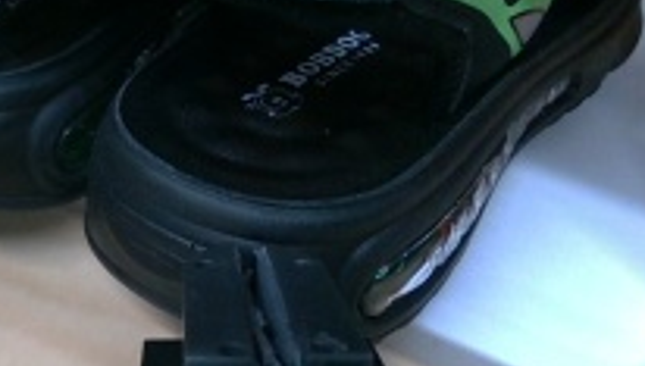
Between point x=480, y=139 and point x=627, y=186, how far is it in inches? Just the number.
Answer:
2.8
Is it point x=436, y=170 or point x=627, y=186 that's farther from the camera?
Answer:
point x=627, y=186
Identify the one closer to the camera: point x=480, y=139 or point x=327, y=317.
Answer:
point x=327, y=317
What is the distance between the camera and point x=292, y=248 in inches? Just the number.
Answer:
3.8
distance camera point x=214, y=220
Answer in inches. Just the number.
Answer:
3.7
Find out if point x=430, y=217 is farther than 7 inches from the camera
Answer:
No
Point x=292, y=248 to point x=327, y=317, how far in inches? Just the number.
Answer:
0.8
